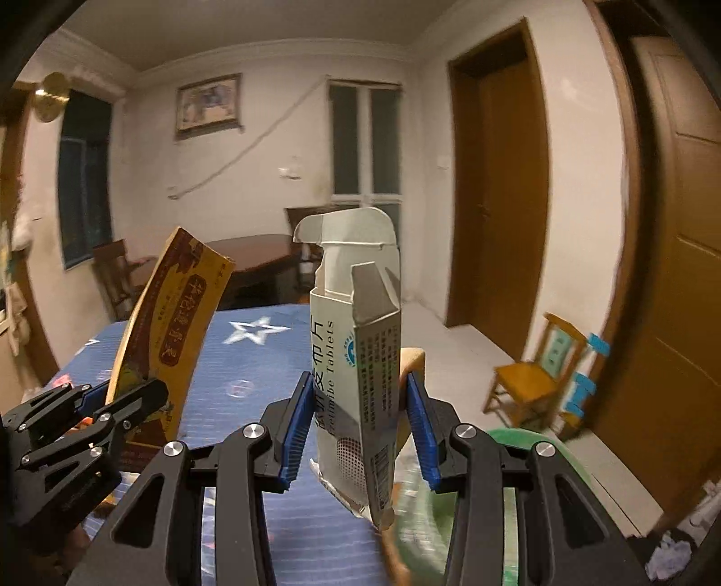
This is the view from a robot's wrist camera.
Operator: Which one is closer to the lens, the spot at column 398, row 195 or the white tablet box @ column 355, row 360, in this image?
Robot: white tablet box @ column 355, row 360
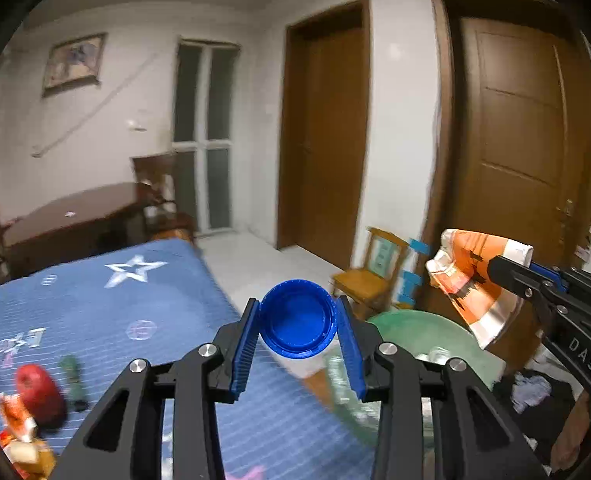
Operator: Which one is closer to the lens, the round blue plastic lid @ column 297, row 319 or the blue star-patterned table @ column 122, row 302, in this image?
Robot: round blue plastic lid
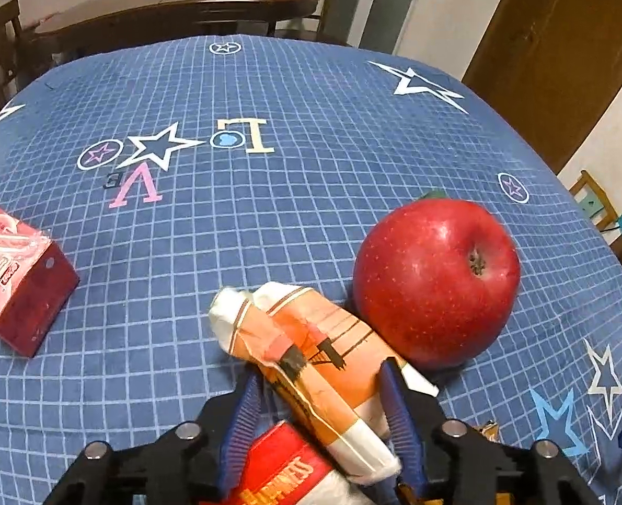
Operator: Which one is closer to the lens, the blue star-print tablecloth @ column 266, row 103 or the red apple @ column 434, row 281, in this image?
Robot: red apple
